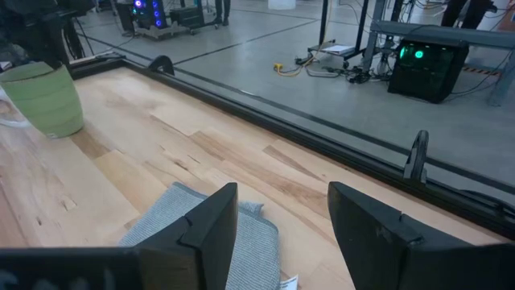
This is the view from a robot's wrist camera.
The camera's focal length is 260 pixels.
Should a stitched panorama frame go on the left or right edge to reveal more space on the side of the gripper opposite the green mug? right
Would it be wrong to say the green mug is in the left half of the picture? no
